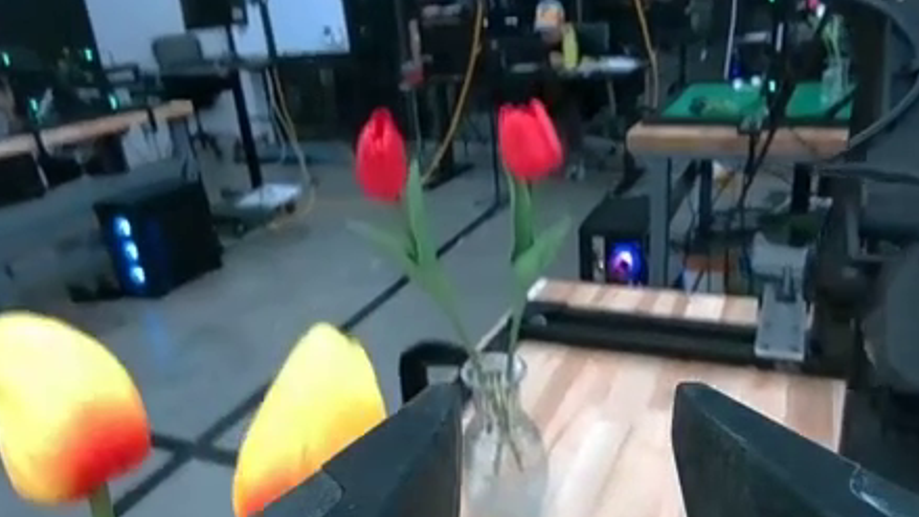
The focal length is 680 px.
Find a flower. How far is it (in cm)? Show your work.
Location: (63, 396)
Endpoints: (47, 319), (86, 497)
Apparent size = √((86 − 47)² + (497 − 319)²) = 182 px
Actual size ≈ 4.3 cm
Distance = focal length × actual size ÷ apparent size = 680 × 4.3 ÷ 182 = 16.1 cm
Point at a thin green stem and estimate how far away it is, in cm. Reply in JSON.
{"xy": [101, 501], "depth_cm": 15.7}
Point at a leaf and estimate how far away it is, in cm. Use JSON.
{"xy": [532, 262], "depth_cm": 44.3}
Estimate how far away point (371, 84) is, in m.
5.277
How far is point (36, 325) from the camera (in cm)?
15.9
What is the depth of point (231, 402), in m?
2.405
